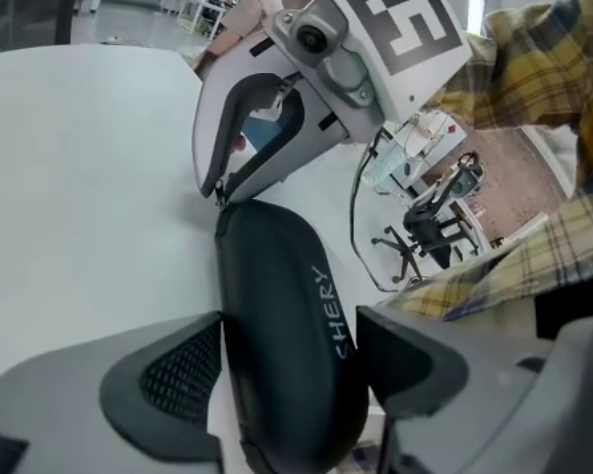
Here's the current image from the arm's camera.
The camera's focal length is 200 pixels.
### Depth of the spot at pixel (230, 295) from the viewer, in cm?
10.8 cm.

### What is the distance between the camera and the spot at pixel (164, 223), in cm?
13.1 cm.

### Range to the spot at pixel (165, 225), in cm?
13.1 cm.

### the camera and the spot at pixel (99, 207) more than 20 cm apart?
No.

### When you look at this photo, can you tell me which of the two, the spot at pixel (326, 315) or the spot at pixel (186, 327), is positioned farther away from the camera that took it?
The spot at pixel (326, 315).

